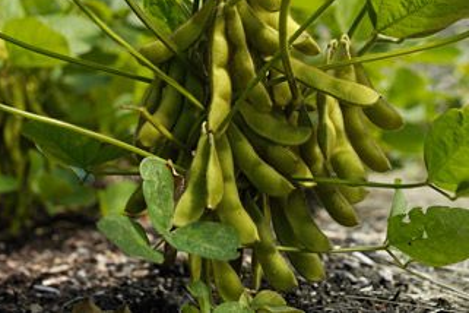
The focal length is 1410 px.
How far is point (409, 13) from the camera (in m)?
0.652
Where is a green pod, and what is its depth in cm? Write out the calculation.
Position in the image: (219, 75)
Edge pixels: (216, 130), (221, 5)
Apparent size = √((221 − 216)² + (130 − 5)²) = 125 px
Real size ≈ 5.4 cm
Depth = focal length × real size ÷ apparent size = 1410 × 5.4 ÷ 125 = 60.9 cm
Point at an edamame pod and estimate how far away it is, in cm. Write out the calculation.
Position in the image: (233, 198)
Edge pixels: (218, 138), (244, 243)
Apparent size = √((244 − 218)² + (243 − 138)²) = 108 px
Real size ≈ 4.7 cm
Depth = focal length × real size ÷ apparent size = 1410 × 4.7 ÷ 108 = 61.4 cm
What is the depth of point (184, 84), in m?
0.643
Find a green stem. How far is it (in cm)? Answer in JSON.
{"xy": [51, 53], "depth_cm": 64.3}
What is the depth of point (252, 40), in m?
0.622
